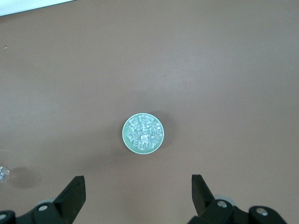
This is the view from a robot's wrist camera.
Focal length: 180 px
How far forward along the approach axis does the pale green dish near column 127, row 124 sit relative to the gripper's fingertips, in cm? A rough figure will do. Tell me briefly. Roughly 42 cm ahead of the tips.
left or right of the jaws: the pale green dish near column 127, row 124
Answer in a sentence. I'd say left.
